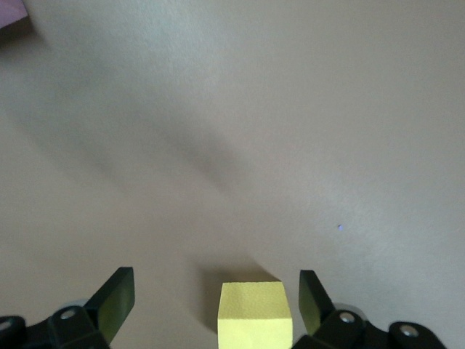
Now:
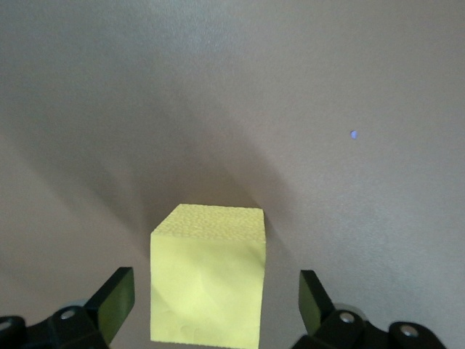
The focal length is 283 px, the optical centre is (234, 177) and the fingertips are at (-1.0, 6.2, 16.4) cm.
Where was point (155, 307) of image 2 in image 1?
out of view
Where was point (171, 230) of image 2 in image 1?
[228, 313]
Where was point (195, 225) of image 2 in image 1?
[242, 306]
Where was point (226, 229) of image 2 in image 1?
[263, 308]
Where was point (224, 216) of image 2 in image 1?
[258, 293]
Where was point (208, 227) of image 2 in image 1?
[251, 308]
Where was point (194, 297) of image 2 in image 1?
out of view
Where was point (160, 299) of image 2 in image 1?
out of view
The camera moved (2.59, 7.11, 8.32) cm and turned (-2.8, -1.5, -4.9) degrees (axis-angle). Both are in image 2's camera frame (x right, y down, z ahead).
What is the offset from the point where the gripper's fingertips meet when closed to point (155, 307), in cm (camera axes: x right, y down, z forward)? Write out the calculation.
Match in image 1: out of view, so can't triangulate
Estimated depth ≈ 14.9 cm
Right of the camera = (x − centre x) × depth / focal length = (155 − 234) × 14.9 / 283 = -4.2 cm
Down from the camera = (y − centre y) × depth / focal length = (307 − 177) × 14.9 / 283 = 6.8 cm
Offset = (right, down, depth) − fingertips = (-4.2, 6.8, 14.9) − (-1.0, 6.2, 16.4) = (-3.2, 0.6, -1.5) cm
Between the fingers? maybe
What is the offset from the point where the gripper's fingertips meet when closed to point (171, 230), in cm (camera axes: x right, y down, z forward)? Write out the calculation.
Match in image 1: (228, 313)
Lens distortion: small
Without the rotation = (228, 313) rotated by (2.8, 1.5, 4.9) degrees = (225, 296)
Disparity in y = 296 − 230 = 66 px
Pixels from centre = 296 − 177 = 119 px
Depth = (focal length × move down − pixels from centre × move ahead) / disparity = (283 × 7.11 − 119 × 8.32) / 66 = (2012.13 − 990.08) / 66 = 1022.05 / 66 = 15.5 cm
Right of the camera = (x − centre x) × depth / focal length = (171 − 234) × 15.5 / 283 = -3.5 cm
Down from the camera = (y − centre y) × depth / focal length = (230 − 177) × 15.5 / 283 = 2.9 cm
Offset = (right, down, depth) − fingertips = (-3.5, 2.9, 15.5) − (-1.0, 6.2, 16.4) = (-2.5, -3.3, -0.9) cm
Between the fingers? no
